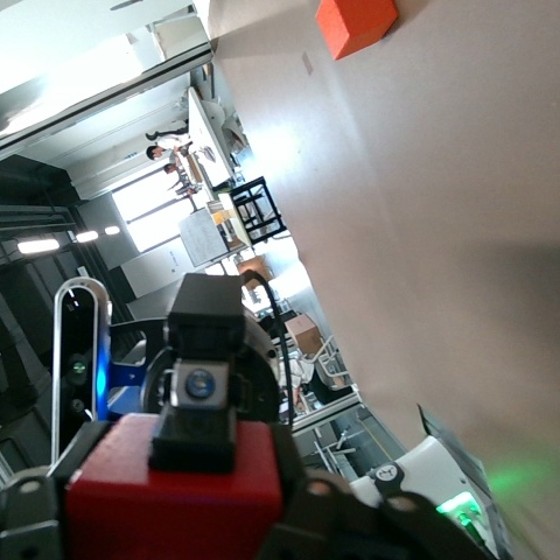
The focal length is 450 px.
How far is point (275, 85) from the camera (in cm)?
84.7
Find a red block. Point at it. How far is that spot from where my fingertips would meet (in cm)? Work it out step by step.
Where the fingertips would meet: at (191, 446), depth ≈ 16.4 cm
Red block: at (131, 512), depth ≈ 10.8 cm
Forward = object depth - fingertip depth = 10.8 - 16.4 = -5.6 cm
Right of the fingertips ≈ -1.1 cm
Down from the fingertips ≈ -0.4 cm
Straight-line distance = √(forward² + right² + down²) = √((-5.6)² + (-1.1)² + (-0.4)²) = 5.7 cm
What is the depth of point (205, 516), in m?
0.107
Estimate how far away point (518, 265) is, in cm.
38.9
